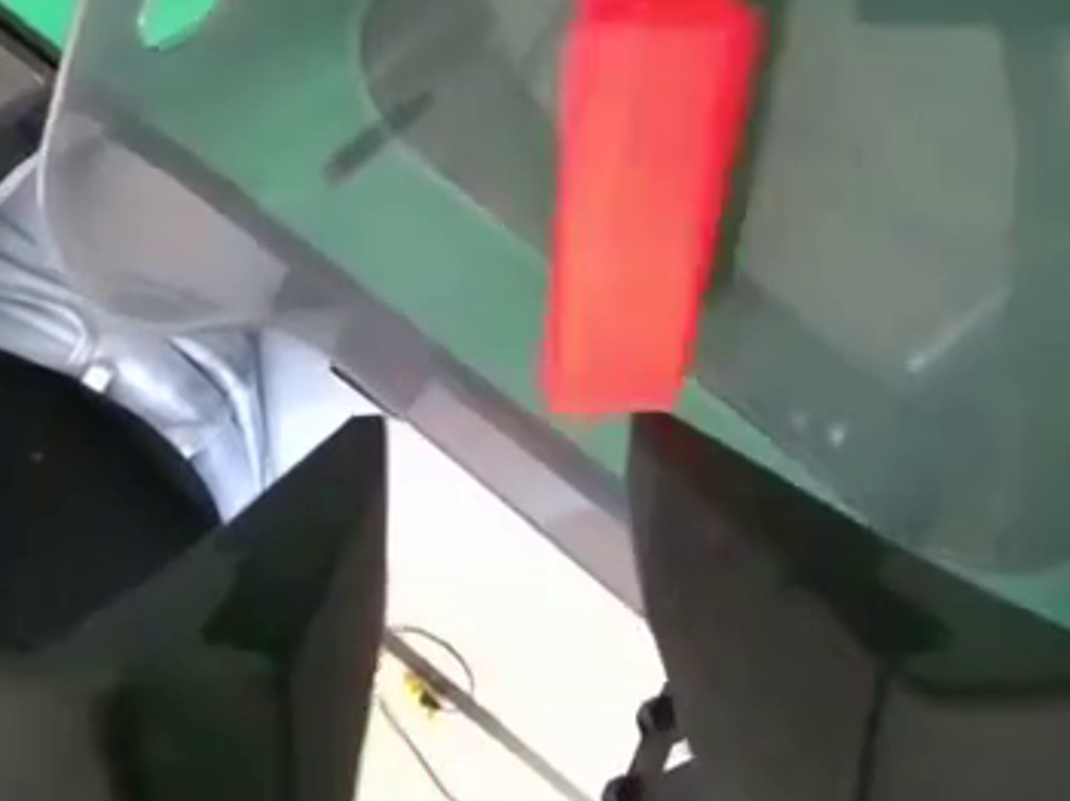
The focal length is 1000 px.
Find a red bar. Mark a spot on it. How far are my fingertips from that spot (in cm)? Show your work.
Where the fingertips would meet: pixel (501, 449), depth: about 10.9 cm
Red bar: pixel (649, 188), depth: about 19.1 cm
Forward = object depth - fingertip depth = 19.1 - 10.9 = 8.2 cm
Right of the fingertips: about 3.6 cm
Down from the fingertips: about -3.6 cm
Total distance = sqrt(forward^2 + right^2 + down^2) = sqrt(8.2^2 + 3.6^2 + (-3.6)^2) = 9.7 cm
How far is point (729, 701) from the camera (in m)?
0.08
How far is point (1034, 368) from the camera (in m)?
0.19
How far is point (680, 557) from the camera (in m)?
0.09
